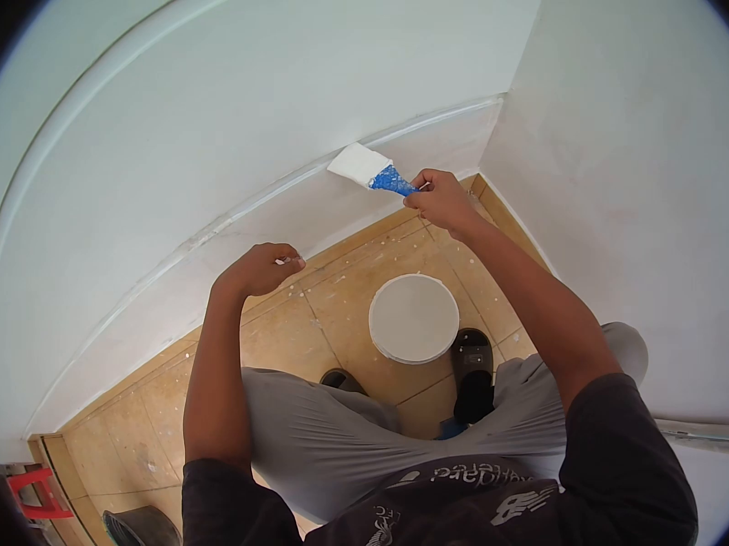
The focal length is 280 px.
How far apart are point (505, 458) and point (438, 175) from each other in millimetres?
411

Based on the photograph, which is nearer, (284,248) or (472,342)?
(284,248)

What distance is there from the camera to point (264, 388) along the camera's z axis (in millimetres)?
350

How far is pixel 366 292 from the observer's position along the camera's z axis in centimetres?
76.8

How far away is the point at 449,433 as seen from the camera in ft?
2.060

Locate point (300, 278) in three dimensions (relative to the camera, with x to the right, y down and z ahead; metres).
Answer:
(-0.184, 0.016, 0.790)

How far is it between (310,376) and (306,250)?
337 millimetres

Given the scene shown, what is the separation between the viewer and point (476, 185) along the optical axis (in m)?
0.786

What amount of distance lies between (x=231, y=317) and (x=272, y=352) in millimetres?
483

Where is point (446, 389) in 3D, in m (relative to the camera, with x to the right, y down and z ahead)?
(0.214, 0.307, 0.669)

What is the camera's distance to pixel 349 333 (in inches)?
29.30

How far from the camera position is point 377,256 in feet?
2.620

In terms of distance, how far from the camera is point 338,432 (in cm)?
35.4

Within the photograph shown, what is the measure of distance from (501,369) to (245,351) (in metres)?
0.687

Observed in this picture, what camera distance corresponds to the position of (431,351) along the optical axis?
0.658m

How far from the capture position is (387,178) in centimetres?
42.1

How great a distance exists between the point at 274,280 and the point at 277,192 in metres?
0.184

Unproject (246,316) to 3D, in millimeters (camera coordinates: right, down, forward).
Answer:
(-354, 128, 781)

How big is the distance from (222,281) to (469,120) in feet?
1.837
